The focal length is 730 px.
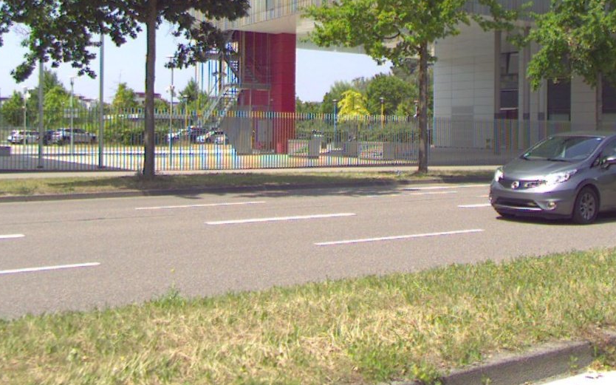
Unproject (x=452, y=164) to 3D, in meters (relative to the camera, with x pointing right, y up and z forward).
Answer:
(5.61, 1.09, 28.93)

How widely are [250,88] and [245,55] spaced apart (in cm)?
210

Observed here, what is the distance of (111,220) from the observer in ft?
37.0

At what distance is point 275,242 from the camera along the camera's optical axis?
29.6 ft

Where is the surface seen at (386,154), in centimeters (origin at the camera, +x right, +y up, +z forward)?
(355, 167, 3337)

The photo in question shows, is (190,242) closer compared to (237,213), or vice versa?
(190,242)

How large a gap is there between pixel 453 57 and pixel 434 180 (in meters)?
37.6

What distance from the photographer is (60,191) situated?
54.5 feet

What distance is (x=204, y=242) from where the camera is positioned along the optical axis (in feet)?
29.4

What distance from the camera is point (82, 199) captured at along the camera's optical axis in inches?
584

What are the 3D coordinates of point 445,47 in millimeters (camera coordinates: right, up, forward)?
(10698, 10984, 57041)

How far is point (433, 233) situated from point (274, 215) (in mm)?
3168

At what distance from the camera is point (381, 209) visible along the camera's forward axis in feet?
43.0

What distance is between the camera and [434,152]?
115 ft

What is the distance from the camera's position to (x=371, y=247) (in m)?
8.68

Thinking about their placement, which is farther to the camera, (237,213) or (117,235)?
(237,213)

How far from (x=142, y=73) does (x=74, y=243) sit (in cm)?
1085

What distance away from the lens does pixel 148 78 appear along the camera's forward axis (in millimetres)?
19008

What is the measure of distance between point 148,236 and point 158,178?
31.3ft

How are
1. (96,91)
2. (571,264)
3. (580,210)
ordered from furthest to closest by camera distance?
(96,91), (580,210), (571,264)

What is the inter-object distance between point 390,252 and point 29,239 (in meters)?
4.54

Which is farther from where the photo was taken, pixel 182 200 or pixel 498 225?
pixel 182 200

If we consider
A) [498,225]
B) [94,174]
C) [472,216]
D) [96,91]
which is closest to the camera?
[498,225]
